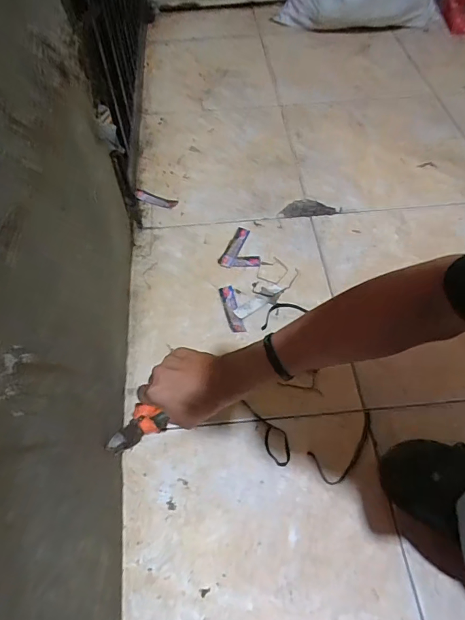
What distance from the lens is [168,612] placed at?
46.4cm

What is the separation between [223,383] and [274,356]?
7.8 cm

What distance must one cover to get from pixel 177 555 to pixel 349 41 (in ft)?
4.788

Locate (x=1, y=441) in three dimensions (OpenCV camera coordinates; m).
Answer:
(-0.153, 0.087, 0.270)

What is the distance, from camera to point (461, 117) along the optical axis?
3.348 ft

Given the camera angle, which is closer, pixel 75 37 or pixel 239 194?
pixel 75 37

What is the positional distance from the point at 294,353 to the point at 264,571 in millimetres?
271

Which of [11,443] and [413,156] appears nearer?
[11,443]

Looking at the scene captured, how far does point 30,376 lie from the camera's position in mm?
318

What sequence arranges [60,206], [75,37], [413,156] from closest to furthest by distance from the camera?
1. [60,206]
2. [75,37]
3. [413,156]

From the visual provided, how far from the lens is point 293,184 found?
859mm

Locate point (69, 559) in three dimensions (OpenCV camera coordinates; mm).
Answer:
(-142, 217, 356)

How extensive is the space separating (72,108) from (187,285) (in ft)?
1.119

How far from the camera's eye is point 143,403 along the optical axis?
52.6 cm

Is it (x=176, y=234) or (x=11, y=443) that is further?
(x=176, y=234)

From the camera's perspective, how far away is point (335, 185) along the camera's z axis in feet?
2.818

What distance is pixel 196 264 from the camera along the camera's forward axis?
748 mm

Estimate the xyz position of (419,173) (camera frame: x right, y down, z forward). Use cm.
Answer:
(41.0, -29.8, 89.4)

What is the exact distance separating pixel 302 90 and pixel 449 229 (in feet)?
1.803

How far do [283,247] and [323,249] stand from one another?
75 mm

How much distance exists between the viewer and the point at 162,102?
103.5 cm

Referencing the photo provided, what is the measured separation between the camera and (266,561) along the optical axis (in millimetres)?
493

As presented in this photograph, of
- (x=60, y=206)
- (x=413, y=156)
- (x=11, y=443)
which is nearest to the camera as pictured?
(x=11, y=443)
